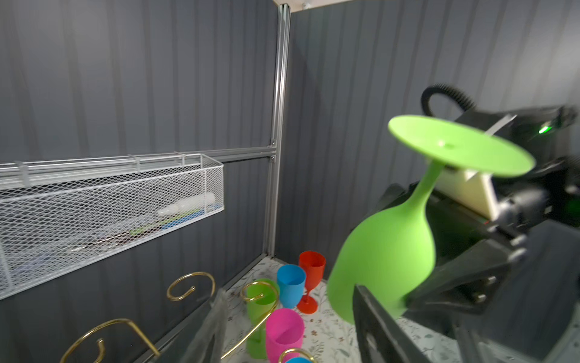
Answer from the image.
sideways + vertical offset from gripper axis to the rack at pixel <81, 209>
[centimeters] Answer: Left by 28.9 cm, down by 7.2 cm
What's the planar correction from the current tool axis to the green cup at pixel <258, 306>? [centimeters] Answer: Left by 7.0 cm, down by 37.0 cm
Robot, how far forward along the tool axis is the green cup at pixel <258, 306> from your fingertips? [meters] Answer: 0.243 m
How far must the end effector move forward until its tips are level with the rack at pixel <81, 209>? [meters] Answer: 0.180 m
